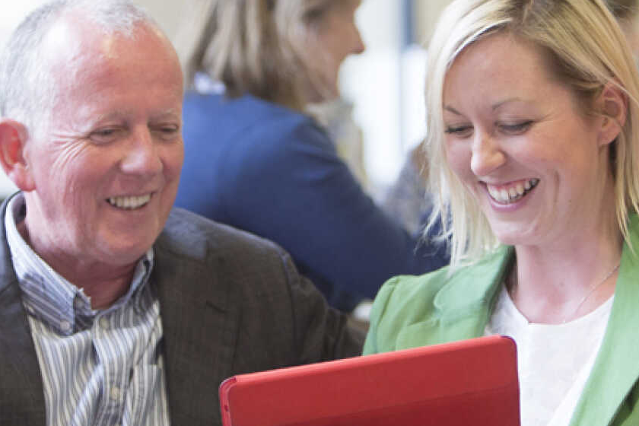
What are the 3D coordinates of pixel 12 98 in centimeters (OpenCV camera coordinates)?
(-39, -14, 365)

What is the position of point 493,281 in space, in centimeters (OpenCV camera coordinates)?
(21, 8, 354)

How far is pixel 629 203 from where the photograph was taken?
349cm

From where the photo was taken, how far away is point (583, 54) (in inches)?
131

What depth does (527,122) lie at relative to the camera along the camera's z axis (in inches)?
131

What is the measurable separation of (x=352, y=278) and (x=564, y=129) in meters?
1.85

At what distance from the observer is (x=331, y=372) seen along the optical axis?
9.07 feet

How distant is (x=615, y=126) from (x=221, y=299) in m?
0.61

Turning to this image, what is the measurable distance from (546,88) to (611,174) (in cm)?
24

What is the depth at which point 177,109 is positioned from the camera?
3616 mm

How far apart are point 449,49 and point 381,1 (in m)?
10.7

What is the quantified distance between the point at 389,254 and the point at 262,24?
486 mm

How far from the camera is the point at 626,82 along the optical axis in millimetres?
3391

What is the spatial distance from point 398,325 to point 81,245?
0.42m

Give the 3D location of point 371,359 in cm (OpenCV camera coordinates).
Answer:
(5, 14, 280)

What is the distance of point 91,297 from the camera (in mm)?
3650

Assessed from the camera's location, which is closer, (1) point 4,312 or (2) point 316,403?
(2) point 316,403

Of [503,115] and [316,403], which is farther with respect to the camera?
[503,115]

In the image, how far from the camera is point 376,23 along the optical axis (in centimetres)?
1402

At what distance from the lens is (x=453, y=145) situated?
11.3ft
